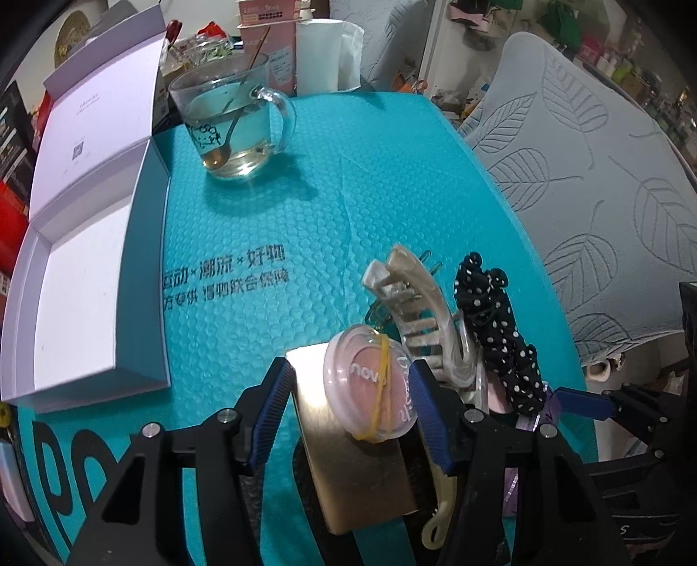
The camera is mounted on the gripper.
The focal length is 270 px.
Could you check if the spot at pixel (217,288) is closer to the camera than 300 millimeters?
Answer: Yes
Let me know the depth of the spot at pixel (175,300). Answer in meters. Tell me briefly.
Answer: The camera sees the spot at pixel (175,300) at a depth of 0.17 meters.
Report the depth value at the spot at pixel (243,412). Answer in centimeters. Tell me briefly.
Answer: From the viewpoint of this photo, the spot at pixel (243,412) is 8 centimeters away.
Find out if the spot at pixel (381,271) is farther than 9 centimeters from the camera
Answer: Yes
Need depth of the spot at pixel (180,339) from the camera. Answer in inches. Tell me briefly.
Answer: Measured from the camera, the spot at pixel (180,339) is 6 inches away.
